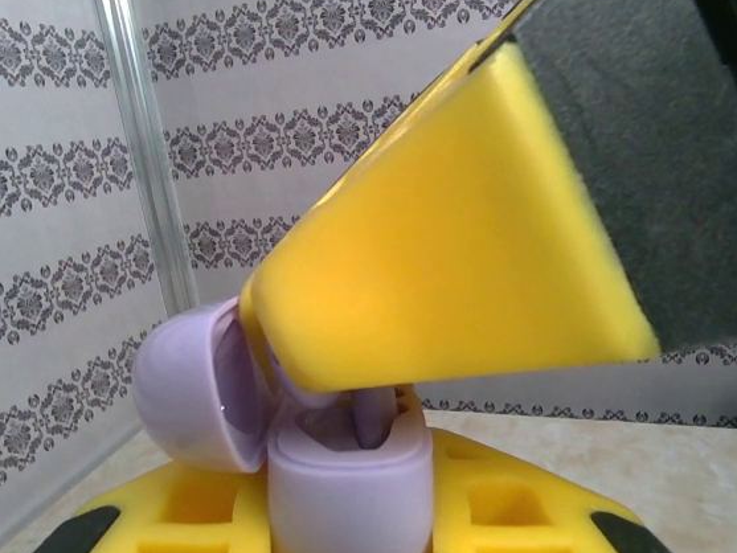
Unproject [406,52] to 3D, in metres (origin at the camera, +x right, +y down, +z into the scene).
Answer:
(0.044, -0.256, 0.588)

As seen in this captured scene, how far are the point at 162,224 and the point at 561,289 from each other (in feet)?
2.500

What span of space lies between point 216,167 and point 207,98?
9.1cm

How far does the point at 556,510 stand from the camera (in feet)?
0.212

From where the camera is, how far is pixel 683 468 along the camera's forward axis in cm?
49.4

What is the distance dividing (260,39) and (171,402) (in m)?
0.660

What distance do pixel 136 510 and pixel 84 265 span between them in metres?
0.660

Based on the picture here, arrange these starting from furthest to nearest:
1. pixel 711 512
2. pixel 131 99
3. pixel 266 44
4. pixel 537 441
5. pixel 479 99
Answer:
pixel 131 99
pixel 266 44
pixel 537 441
pixel 711 512
pixel 479 99

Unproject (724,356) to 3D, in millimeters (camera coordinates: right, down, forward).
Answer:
(395, 89, 588)

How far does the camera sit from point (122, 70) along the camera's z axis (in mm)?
678

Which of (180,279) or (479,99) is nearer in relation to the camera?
(479,99)

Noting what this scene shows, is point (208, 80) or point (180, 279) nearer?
point (208, 80)

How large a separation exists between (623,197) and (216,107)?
0.703m

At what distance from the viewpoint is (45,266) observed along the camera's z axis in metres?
0.585

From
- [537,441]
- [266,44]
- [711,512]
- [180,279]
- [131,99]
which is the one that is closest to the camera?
[711,512]

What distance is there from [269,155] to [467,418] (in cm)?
41.3

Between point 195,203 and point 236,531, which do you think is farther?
point 195,203

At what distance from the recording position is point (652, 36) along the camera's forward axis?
0.170 ft

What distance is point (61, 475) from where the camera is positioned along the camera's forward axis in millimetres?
598

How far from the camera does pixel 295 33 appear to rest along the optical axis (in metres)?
0.619

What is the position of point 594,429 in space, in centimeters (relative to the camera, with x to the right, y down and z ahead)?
(24.2, 16.4, 56.7)

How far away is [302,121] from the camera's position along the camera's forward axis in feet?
2.135

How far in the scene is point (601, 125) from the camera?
1.96 inches
